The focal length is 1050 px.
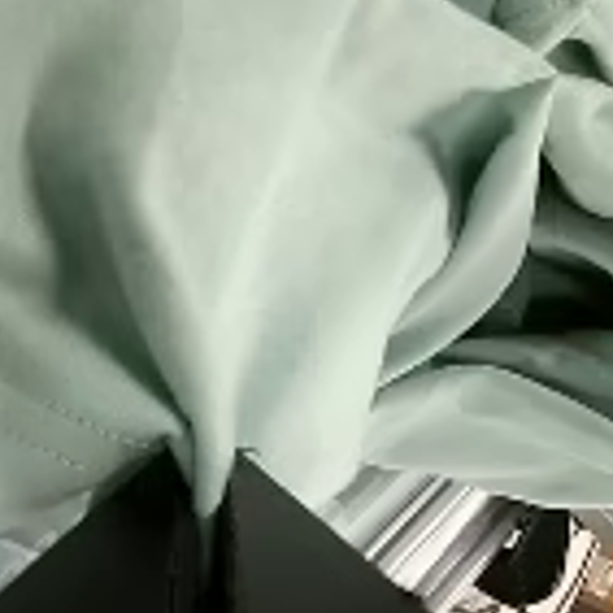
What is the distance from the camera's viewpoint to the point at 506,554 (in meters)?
0.67

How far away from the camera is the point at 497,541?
25.72 inches

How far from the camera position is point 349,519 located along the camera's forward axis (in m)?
0.42

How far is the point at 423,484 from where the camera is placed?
0.48m

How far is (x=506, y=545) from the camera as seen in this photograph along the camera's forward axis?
668mm

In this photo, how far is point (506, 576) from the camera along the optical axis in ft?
2.20

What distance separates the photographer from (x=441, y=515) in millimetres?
522

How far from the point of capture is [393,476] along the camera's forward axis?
440mm

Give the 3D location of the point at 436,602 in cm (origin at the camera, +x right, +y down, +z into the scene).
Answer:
(7.6, 17.3, 61.5)

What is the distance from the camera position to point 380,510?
452 mm

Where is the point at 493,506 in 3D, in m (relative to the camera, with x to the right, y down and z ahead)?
(0.110, 0.118, 0.625)

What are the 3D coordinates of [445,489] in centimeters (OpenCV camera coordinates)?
(6.7, 8.8, 50.9)
